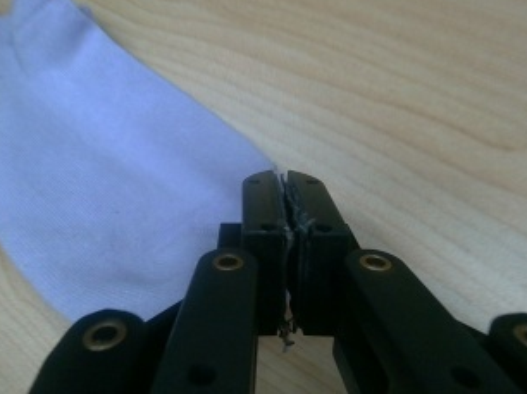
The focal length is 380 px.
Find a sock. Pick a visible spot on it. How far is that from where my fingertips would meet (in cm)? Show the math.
Where the fingertips would meet: at (271, 209), depth ≈ 11.2 cm
Sock: at (102, 169), depth ≈ 13.9 cm
Ahead = object depth − fingertip depth = 13.9 − 11.2 = 2.7 cm
Right of the fingertips ≈ -6.1 cm
Down from the fingertips ≈ -1.3 cm
Distance = √(ahead² + right² + down²) = √(2.7² + (-6.1)² + (-1.3)²) = 6.8 cm
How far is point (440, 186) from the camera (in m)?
0.132
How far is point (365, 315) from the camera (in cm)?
6.2
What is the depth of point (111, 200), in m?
0.136
